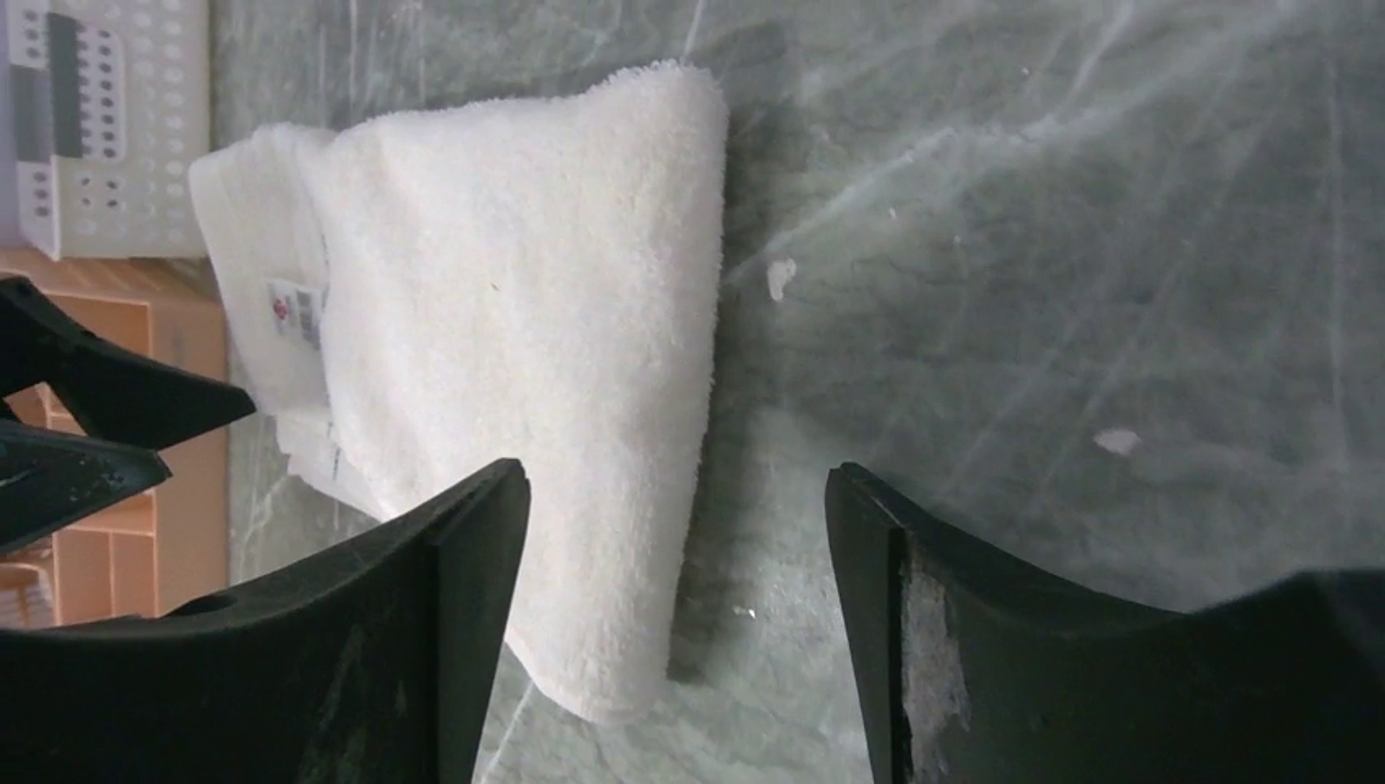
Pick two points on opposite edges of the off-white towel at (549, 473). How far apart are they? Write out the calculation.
Physical size ≈ 16.1 cm
Edges: (511, 99), (574, 710)
Apparent size = √((574 - 511)² + (710 - 99)²) = 614 px
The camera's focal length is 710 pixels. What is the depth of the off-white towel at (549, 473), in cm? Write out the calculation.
Depth = focal length × physical size / apparent size = 710 × 16.1 / 614 = 18.6 cm
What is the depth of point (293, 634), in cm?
6.5
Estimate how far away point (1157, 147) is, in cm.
11.0
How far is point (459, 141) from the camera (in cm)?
20.8
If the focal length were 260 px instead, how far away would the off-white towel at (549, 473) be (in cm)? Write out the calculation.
Depth = focal length × physical size / apparent size = 260 × 16.1 / 614 = 6.8 cm
